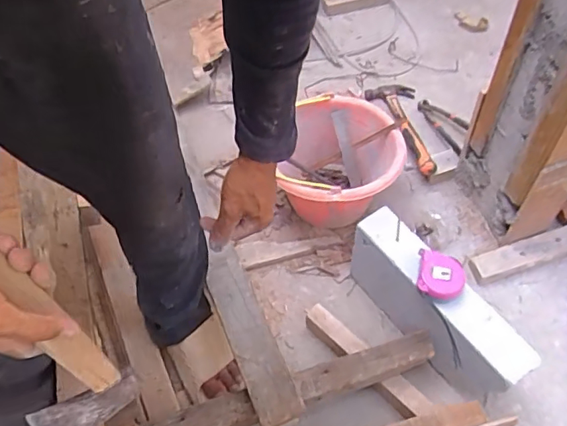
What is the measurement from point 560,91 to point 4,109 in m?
0.811

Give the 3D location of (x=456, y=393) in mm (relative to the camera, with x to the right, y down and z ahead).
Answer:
(340, 354, 1028)

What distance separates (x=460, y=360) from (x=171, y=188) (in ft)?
1.815

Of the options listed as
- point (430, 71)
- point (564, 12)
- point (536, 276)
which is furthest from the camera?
point (430, 71)

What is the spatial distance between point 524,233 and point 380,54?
0.727m

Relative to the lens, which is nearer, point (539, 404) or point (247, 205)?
point (247, 205)

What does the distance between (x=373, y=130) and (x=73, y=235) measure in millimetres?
685

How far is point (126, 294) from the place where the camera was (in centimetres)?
110.6

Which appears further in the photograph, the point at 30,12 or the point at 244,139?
the point at 244,139

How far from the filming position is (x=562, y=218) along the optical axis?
123.9 centimetres

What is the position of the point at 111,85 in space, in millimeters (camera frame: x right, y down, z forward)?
(-183, -136, 571)

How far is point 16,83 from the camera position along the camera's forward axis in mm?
526

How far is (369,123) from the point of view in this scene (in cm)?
123.5

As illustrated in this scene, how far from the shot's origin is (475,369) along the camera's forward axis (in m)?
0.856

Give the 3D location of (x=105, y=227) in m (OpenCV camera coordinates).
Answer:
(-0.380, 0.030, 1.148)

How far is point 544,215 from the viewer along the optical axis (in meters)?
1.122

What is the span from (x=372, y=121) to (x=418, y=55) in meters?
0.490

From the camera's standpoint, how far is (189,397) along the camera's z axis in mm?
1025

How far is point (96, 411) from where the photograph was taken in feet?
1.671

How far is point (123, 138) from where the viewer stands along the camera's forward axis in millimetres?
606

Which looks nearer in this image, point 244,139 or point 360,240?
point 244,139

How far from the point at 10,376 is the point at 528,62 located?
92.8 centimetres

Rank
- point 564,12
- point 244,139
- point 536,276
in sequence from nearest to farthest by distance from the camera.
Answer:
1. point 244,139
2. point 564,12
3. point 536,276
